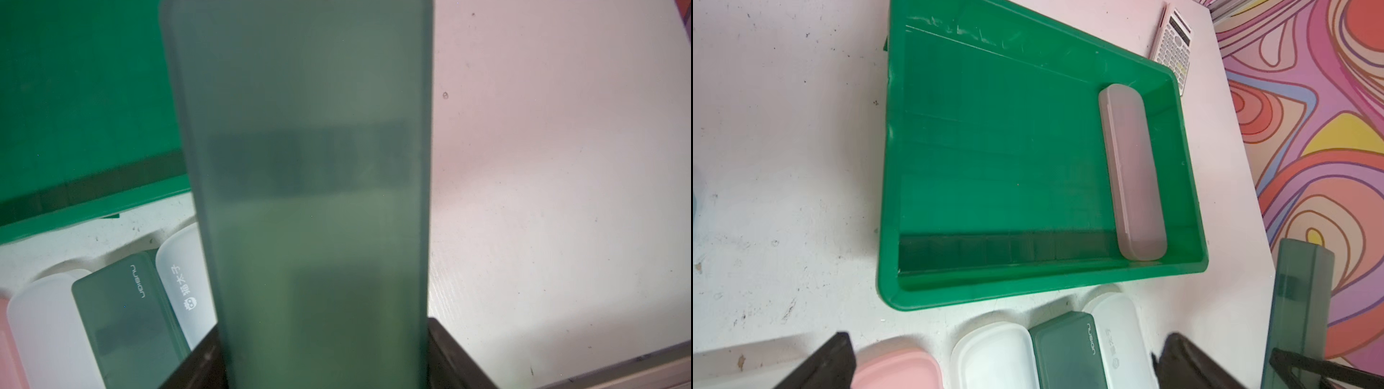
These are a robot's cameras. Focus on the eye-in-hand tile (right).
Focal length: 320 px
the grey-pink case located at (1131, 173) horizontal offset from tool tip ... Right: 16 centimetres.
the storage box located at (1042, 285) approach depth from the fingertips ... 13 centimetres.
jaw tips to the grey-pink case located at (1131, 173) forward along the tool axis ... 29 centimetres.
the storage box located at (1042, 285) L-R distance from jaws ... Right: 3 centimetres.
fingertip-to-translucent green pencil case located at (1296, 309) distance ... 34 centimetres.
